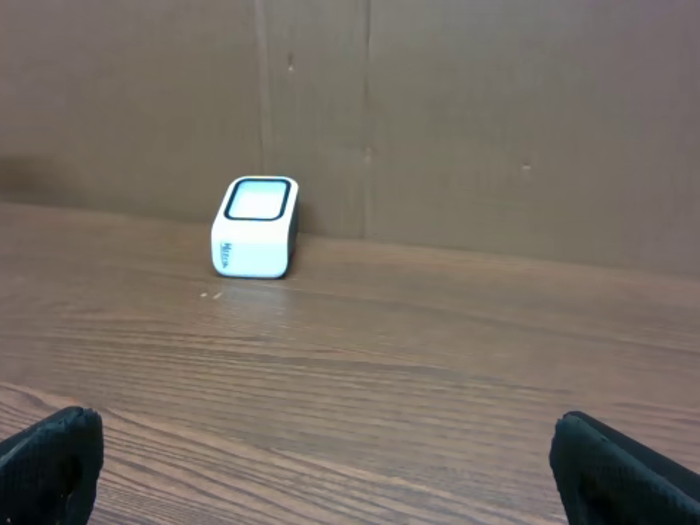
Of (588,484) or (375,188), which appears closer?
(588,484)

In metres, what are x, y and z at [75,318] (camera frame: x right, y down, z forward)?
(-0.280, 0.057, 0.468)

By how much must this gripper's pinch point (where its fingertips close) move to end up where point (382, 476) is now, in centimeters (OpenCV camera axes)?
(2.5, 10.4, 21.2)

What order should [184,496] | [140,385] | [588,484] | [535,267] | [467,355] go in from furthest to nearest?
[535,267], [467,355], [140,385], [184,496], [588,484]

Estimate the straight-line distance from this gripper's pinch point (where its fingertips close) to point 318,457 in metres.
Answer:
0.244

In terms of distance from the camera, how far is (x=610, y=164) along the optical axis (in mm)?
540

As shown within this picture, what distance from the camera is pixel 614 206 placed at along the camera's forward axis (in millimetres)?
558

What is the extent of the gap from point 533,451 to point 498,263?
30.2 cm

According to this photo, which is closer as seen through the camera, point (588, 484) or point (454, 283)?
point (588, 484)

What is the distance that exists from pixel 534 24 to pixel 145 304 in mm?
509

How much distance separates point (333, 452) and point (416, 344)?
14.6cm

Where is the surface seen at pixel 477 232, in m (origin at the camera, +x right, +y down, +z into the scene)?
(0.163, -0.038, 0.615)

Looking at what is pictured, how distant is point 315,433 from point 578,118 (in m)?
0.438

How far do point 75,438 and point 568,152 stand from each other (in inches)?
22.52

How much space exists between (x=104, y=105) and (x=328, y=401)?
0.593 meters

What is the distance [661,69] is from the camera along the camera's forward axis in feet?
1.611

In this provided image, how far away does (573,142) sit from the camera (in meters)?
0.541

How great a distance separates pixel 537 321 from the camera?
0.474 m

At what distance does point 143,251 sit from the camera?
618 millimetres

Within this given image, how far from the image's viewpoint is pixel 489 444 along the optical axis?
333mm

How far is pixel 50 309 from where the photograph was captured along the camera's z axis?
0.482m

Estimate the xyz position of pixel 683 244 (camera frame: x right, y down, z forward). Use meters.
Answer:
(0.382, -0.021, 0.556)

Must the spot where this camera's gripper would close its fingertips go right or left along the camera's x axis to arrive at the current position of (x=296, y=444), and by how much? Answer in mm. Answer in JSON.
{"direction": "left", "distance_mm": 33}

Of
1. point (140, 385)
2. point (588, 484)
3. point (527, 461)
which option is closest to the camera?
point (588, 484)

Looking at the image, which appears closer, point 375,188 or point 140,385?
point 140,385

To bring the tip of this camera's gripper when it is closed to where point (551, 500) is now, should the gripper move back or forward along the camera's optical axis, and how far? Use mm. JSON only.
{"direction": "forward", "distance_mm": 198}

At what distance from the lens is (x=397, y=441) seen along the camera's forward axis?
1.094 ft
